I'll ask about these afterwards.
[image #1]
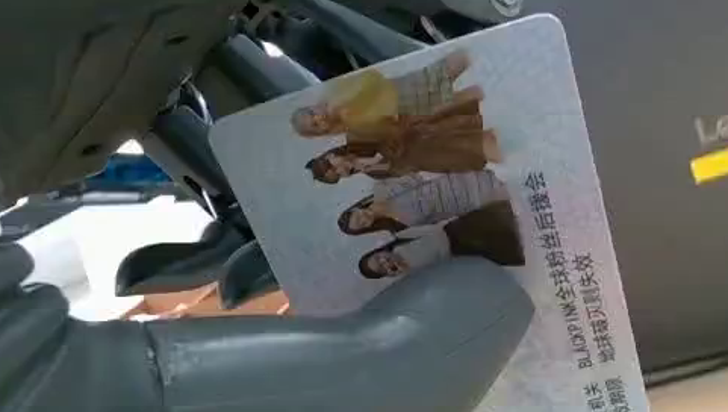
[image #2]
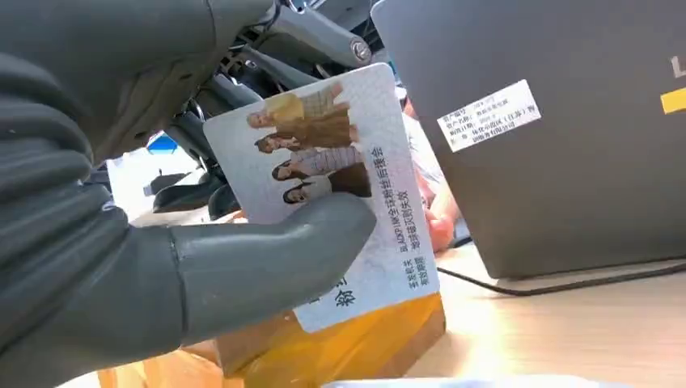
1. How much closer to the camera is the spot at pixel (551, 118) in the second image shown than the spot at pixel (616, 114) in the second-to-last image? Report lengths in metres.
0.090m.
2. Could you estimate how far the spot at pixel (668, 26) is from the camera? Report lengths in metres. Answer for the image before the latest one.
Approximately 0.312m.
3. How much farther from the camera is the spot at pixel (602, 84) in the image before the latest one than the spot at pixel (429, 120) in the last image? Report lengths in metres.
0.053m.
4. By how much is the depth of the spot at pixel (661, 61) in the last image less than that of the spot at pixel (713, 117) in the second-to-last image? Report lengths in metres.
0.107m.
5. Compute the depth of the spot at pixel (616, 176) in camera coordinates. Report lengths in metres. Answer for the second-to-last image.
Approximately 0.341m.
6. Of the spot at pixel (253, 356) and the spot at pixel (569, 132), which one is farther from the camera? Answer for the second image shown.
The spot at pixel (569, 132).
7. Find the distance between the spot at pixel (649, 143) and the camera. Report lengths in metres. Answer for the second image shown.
Approximately 0.227m.
